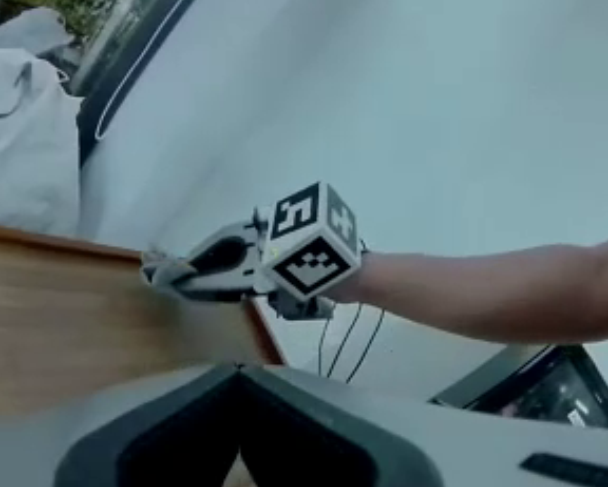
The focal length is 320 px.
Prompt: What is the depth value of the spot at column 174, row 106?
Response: about 18.8in

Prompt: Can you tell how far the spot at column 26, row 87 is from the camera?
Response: about 14.1in

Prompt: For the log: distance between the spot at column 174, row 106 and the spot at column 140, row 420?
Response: about 20.8in

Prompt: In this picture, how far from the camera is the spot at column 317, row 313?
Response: about 14.0in

